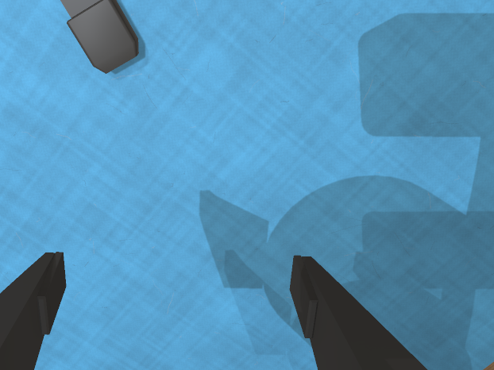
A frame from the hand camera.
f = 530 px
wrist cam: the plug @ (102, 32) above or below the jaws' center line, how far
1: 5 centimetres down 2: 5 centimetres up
2: 5 centimetres up
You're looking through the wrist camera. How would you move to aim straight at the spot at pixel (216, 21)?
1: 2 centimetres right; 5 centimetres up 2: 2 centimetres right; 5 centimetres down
1: 2 centimetres right; 5 centimetres up
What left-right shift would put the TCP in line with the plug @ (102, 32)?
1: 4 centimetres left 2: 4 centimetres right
1: 4 centimetres left
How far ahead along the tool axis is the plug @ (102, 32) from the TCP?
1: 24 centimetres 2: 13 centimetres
2: 13 centimetres
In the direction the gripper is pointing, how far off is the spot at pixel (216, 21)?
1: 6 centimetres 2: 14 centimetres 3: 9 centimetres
2: 14 centimetres
